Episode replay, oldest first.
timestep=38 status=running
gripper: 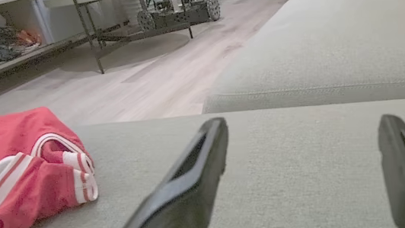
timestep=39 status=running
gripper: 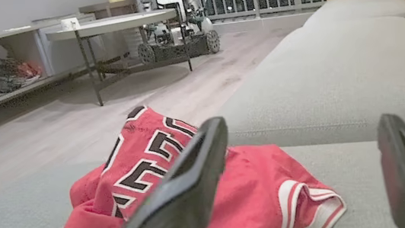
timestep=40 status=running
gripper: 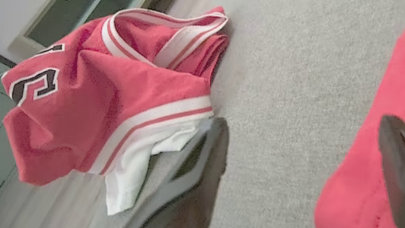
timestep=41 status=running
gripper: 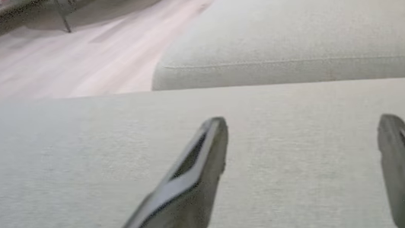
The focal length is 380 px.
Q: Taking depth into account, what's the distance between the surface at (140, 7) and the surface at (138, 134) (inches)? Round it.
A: 89 inches
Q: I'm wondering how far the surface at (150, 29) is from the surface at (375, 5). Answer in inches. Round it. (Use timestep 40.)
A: 8 inches
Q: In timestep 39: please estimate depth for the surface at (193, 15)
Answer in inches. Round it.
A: 129 inches
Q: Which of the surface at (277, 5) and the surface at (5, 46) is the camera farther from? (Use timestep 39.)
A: The surface at (277, 5)
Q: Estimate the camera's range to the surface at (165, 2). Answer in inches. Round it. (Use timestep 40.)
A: 96 inches
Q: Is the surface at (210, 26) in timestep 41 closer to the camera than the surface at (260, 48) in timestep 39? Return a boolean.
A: True
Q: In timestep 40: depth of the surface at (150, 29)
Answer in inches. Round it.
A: 14 inches
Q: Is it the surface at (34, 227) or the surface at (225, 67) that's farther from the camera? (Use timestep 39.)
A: The surface at (225, 67)
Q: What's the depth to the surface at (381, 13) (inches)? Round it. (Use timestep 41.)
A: 24 inches
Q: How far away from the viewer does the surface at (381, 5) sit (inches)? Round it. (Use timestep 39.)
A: 73 inches
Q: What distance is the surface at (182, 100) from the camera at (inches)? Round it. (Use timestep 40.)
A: 12 inches
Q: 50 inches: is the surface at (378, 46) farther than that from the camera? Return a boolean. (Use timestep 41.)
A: False
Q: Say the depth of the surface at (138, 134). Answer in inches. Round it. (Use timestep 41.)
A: 16 inches
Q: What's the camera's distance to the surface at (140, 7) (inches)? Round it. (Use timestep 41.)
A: 100 inches
